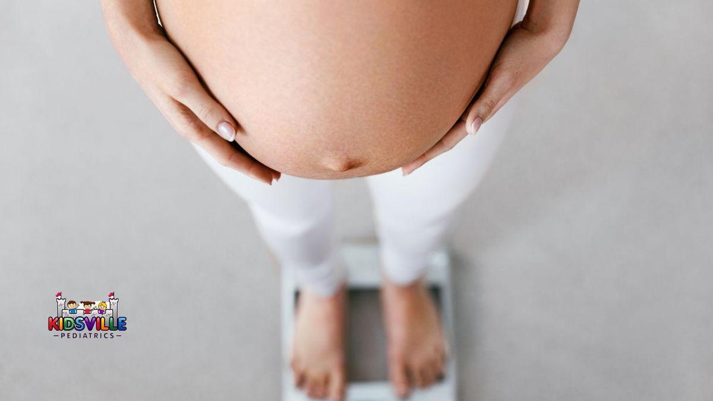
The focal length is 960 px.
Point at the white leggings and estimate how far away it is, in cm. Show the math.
Pixel: (393, 203)
Edge pixels: (262, 235), (485, 173)
Span in pixels = √((485 − 262)² + (235 − 173)²) = 231 px
Physical span ≈ 30.8 cm
Depth = focal length × physical span / span in pixels = 960 × 30.8 / 231 = 128.0 cm
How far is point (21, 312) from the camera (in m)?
1.681
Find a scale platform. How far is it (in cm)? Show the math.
Pixel: (373, 335)
Edge pixels: (281, 331), (453, 325)
Span in pixels = √((453 − 281)² + (331 − 325)²) = 172 px
Physical span ≈ 30.1 cm
Depth = focal length × physical span / span in pixels = 960 × 30.1 / 172 = 168.0 cm
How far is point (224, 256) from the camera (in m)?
1.725
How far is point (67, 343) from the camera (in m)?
1.661
